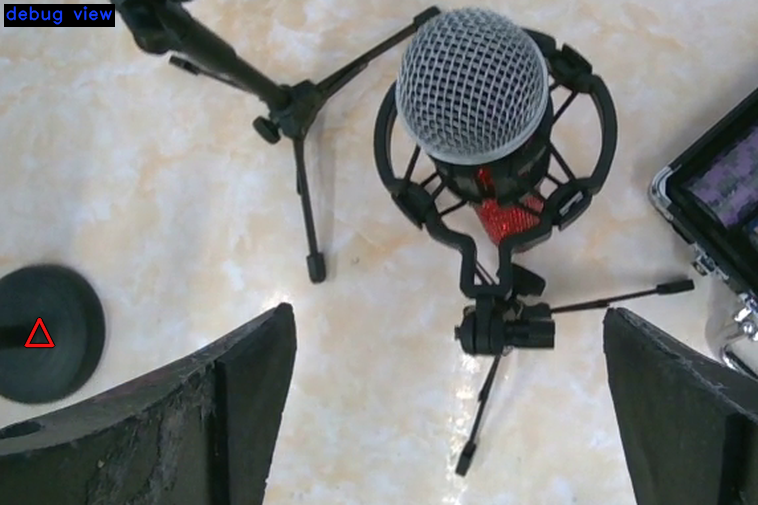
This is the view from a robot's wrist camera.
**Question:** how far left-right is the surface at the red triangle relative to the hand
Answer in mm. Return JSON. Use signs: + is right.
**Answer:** {"right_mm": -323}

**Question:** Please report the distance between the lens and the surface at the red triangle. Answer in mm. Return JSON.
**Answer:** {"answer_mm": 437}

